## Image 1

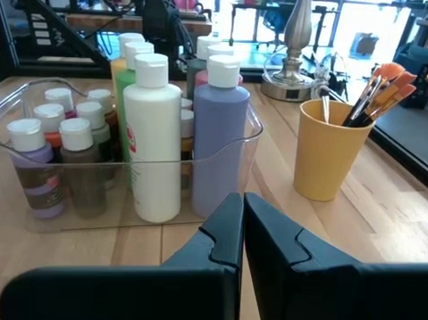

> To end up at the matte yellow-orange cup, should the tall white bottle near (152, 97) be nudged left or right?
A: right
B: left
A
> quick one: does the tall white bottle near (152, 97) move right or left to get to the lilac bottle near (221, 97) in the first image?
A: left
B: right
B
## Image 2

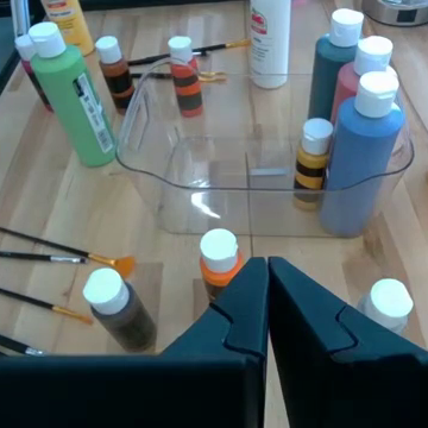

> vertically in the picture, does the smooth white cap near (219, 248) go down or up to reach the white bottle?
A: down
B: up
B
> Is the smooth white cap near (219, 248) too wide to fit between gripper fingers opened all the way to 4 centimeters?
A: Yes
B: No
B
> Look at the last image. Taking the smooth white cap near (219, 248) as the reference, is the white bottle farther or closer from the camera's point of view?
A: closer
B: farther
B
